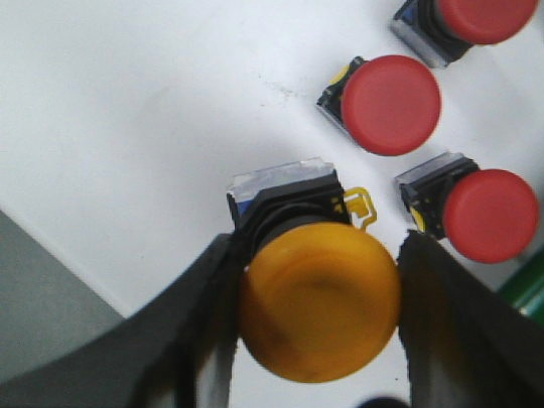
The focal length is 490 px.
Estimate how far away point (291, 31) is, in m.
0.253
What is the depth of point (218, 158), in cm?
25.4
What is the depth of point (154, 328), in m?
0.076
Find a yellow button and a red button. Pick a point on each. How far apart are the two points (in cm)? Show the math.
Yellow button: at (320, 288), depth ~ 11.0 cm
Red button: at (390, 96), depth ~ 18.5 cm
Gap in the image plane ~ 5.8 cm
Depth gap = 18.5 - 11.0 = 7.5 cm
Straight-line distance = sqrt(gap in the image plane**2 + depth gap**2) = sqrt(5.8**2 + 7.5**2) = 9.5 cm
